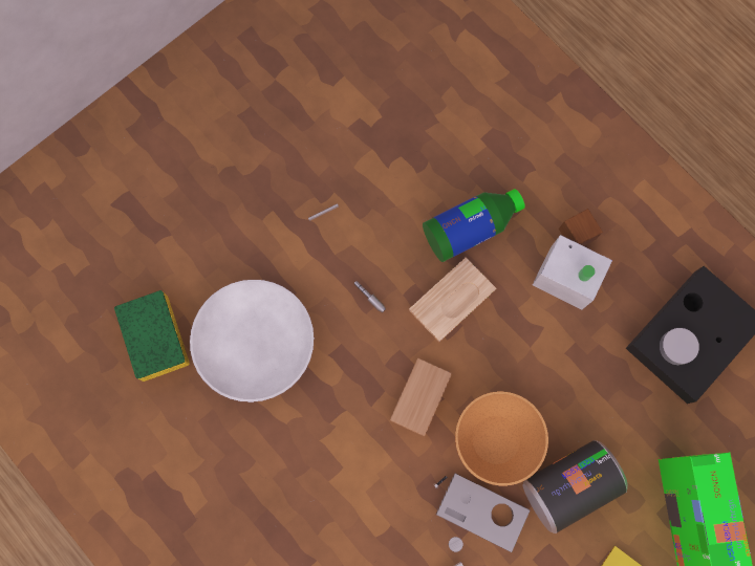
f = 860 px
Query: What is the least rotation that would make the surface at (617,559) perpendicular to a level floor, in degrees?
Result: approx. 90 degrees
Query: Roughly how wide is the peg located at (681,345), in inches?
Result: approx. 2 in
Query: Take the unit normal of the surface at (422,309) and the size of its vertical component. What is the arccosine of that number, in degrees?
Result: approx. 0 degrees
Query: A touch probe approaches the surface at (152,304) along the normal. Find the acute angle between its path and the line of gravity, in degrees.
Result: approx. 0 degrees
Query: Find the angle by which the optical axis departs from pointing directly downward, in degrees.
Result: approx. 13 degrees
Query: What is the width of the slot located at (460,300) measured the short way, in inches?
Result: approx. 1 in
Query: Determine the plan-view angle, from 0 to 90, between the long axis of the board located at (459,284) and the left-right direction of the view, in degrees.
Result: approx. 43 degrees
